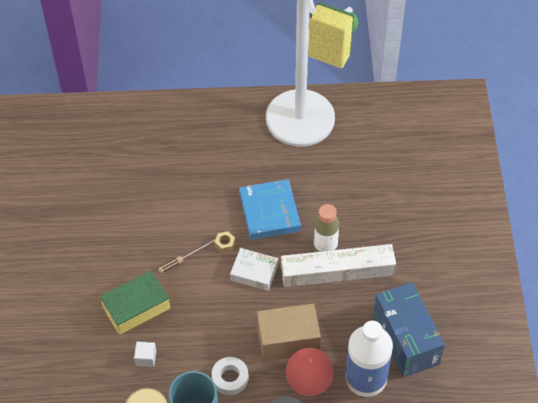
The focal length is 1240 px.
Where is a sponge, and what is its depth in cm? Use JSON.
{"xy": [134, 302], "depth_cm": 212.6}
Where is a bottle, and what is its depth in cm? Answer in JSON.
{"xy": [326, 229], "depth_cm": 214.8}
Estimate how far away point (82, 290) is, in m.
2.186
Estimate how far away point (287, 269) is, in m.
2.161
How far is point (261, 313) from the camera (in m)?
2.087
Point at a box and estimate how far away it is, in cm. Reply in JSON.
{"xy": [287, 331], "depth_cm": 206.8}
